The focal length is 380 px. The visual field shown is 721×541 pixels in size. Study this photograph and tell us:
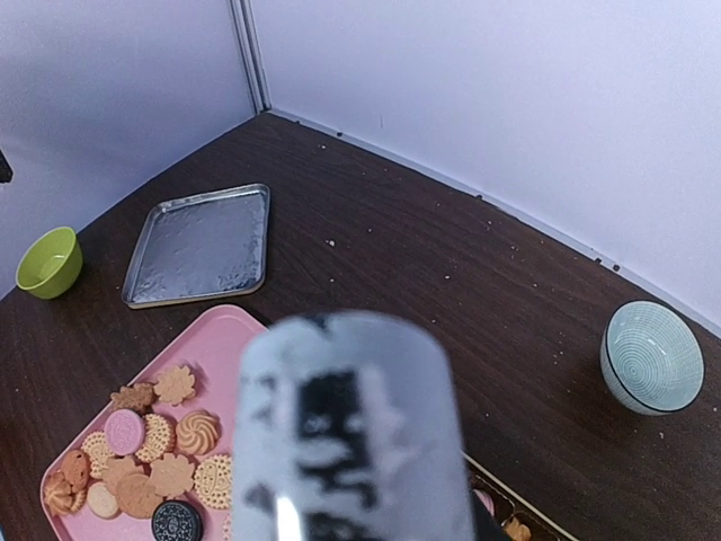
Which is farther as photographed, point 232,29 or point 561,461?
point 232,29

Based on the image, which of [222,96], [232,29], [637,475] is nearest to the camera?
[637,475]

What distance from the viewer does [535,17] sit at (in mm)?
307

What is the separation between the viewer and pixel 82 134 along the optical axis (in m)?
0.48

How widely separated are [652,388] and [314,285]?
0.36 meters

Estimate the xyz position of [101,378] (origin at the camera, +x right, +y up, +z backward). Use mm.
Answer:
(-288, -120, -337)

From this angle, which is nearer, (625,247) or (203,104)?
(625,247)

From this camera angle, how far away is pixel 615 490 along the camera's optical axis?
0.787 feet

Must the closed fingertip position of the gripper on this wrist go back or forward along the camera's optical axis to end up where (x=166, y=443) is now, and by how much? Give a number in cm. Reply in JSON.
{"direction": "forward", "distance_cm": 18.8}

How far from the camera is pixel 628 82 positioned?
0.934 feet

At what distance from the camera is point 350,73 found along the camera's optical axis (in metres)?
0.53

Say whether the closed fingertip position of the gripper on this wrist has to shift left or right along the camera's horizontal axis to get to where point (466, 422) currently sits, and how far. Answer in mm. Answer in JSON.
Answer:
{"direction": "right", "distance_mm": 84}

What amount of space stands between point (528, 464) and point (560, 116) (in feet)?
1.16

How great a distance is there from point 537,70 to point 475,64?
3.03 inches

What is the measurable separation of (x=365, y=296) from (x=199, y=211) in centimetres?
27.4

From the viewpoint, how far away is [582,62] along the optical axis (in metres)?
0.31

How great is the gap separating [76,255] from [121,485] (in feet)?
1.03

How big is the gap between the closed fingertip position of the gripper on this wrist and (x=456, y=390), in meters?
0.25

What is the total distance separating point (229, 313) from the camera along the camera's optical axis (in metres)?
0.38

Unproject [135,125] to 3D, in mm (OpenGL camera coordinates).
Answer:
(-400, 247, -550)

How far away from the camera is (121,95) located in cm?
50.2

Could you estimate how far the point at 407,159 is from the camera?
57.1cm

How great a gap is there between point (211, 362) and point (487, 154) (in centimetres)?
41.0

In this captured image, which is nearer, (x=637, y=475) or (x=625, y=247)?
(x=637, y=475)

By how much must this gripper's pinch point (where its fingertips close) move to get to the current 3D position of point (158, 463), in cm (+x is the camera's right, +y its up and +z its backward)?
(-18.0, -11.3, -17.3)

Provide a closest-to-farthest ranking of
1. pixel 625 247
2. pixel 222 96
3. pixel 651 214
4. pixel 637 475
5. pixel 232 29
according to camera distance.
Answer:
1. pixel 637 475
2. pixel 651 214
3. pixel 625 247
4. pixel 232 29
5. pixel 222 96

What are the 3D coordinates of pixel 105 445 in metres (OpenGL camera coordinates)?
(-0.245, -0.167, -0.275)
